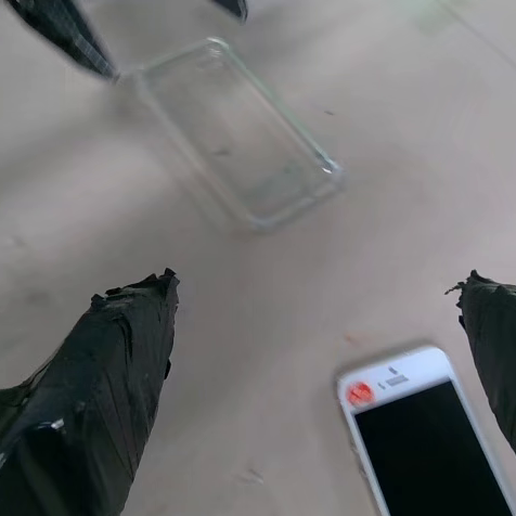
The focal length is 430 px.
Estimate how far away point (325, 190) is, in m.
0.226
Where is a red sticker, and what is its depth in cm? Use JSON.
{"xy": [359, 395], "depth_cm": 18.5}
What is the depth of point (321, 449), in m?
0.178
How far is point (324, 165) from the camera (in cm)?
23.3
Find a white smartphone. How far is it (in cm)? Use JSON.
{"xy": [390, 392], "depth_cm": 18.6}
